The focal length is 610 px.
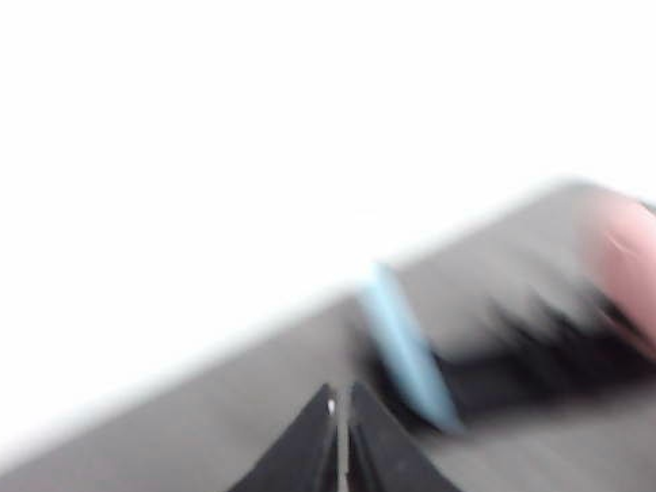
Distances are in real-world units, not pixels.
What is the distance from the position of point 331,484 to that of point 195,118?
2.219 feet

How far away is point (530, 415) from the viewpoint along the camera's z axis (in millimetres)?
719

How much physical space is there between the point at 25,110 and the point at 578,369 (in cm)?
67.1

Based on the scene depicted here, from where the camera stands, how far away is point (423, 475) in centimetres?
8.7

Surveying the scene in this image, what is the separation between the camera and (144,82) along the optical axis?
68.3 cm

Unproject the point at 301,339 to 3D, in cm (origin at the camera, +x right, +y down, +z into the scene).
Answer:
(-3.8, 13.7, 89.7)

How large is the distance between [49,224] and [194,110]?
0.203 metres

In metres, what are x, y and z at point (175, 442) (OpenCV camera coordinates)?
(-0.185, 0.239, 0.757)

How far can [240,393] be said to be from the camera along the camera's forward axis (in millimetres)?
819

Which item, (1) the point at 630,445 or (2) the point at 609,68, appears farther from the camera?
(2) the point at 609,68

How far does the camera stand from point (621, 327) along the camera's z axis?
2.471ft

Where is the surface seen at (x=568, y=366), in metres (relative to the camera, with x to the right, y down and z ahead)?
(0.290, 0.146, 0.733)

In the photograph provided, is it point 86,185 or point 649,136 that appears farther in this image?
point 649,136

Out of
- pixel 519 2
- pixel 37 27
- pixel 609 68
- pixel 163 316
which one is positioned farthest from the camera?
pixel 609 68

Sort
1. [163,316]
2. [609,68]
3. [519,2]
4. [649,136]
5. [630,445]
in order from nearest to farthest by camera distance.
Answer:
[630,445], [163,316], [519,2], [609,68], [649,136]

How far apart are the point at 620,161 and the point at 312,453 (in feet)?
4.463

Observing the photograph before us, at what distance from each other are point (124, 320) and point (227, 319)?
14.4 centimetres

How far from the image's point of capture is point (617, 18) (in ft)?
3.574

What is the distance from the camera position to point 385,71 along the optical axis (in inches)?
33.65

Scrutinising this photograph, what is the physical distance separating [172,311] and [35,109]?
0.975ft

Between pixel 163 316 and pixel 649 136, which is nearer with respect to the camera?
pixel 163 316

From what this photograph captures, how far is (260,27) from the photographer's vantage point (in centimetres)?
73.3

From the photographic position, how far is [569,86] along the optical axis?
3.575ft
